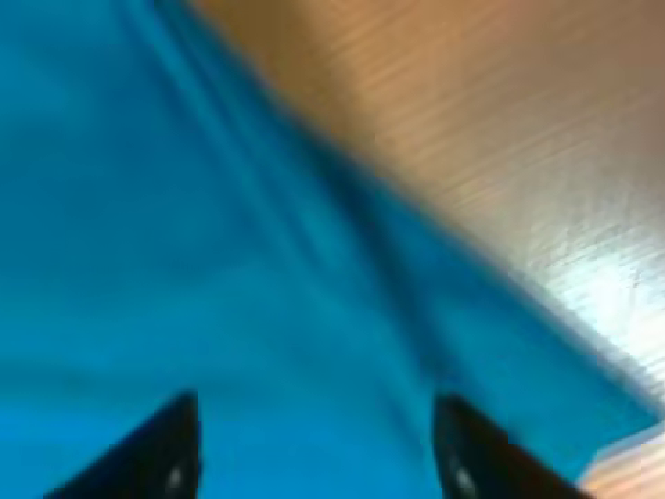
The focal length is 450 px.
[request] Guess how far point column 448, row 413 is from the lens.
[reply] about 8.5 centimeters
[request] How far into the scene is point column 121, row 162, counting from the camera?
[reply] about 14.6 centimeters
[request] Depth to point column 251, row 469, please.
[reply] about 17.9 centimeters
[request] Depth reading at point column 520, row 408?
[reply] about 17.4 centimeters
